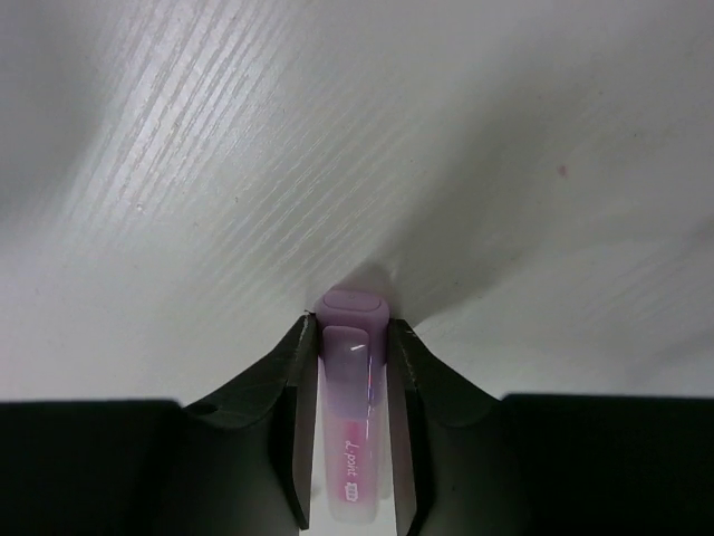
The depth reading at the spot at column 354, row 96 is 11 cm.
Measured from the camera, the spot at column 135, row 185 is 13 cm away.
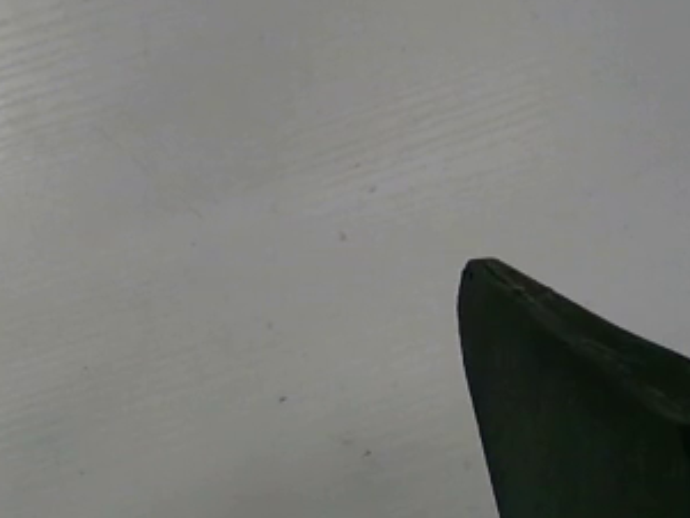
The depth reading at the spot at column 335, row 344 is 31 cm.
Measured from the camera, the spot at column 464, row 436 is 33 cm away.
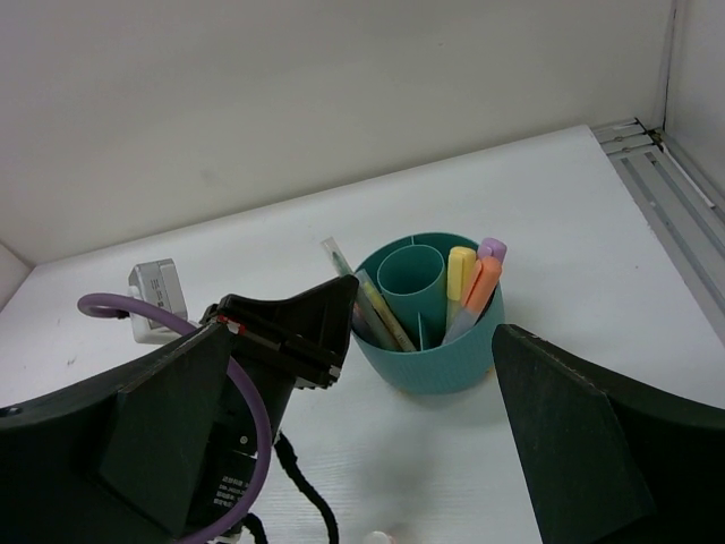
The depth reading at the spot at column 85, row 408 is 8 cm.
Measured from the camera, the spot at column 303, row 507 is 40 cm away.
